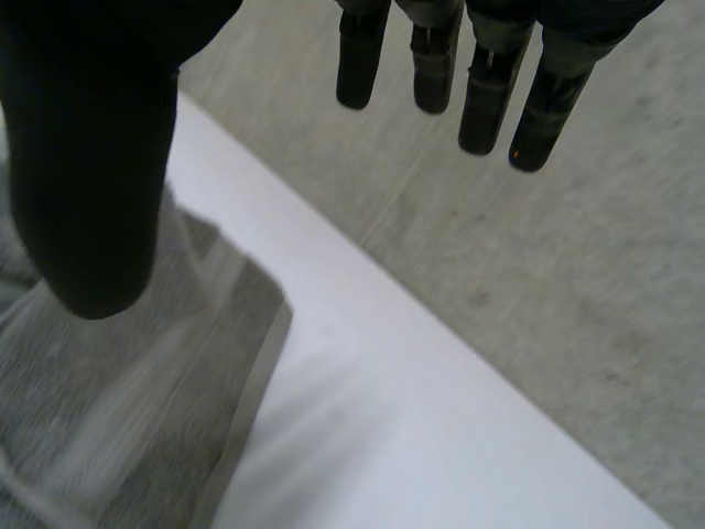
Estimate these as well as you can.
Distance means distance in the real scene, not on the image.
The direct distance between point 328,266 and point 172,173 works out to 10.9 inches.
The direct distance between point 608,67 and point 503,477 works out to 20.8 inches.
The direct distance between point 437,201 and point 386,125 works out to 6.0 inches.
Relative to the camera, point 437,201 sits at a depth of 26.7 inches.
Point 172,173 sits 25.9 inches from the camera.
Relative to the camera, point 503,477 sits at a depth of 20.6 inches.
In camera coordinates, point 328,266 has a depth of 25.8 inches.
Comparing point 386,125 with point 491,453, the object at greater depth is point 386,125.
